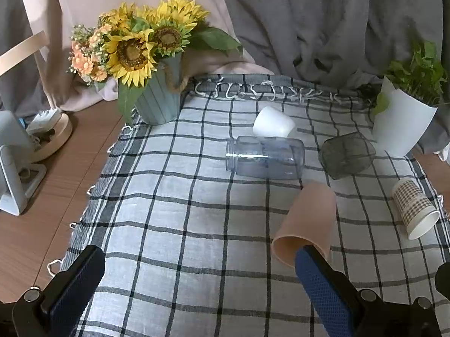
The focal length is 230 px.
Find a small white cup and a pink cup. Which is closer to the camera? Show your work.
Small white cup: at (272, 123), depth ≈ 39.5 cm
Pink cup: at (308, 223), depth ≈ 25.0 cm
Depths: 25.0 < 39.5
Closer to the camera: pink cup
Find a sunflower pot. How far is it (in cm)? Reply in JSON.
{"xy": [159, 102], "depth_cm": 46.6}
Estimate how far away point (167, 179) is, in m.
0.401
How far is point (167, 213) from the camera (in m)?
0.359
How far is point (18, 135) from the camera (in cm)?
35.3
